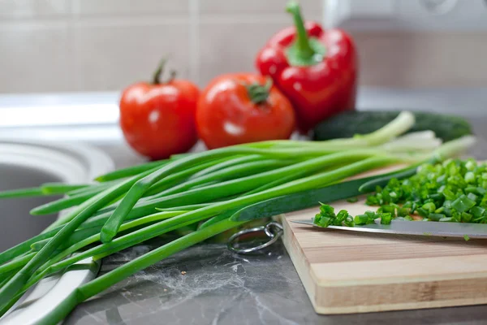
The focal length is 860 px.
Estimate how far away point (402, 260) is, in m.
0.490
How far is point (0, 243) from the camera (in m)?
0.696
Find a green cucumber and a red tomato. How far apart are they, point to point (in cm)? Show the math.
Green cucumber: at (382, 119), depth: about 71.1 cm
Red tomato: at (243, 111), depth: about 65.6 cm
Offset across the image: about 11.5 cm
Depth offset = 71.1 - 65.6 = 5.5 cm
Total distance = sqrt(offset across the image^2 + depth offset^2) = sqrt(11.5^2 + 5.5^2) = 12.7 cm
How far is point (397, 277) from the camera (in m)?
0.475
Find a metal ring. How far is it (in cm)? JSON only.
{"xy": [267, 229], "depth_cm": 53.8}
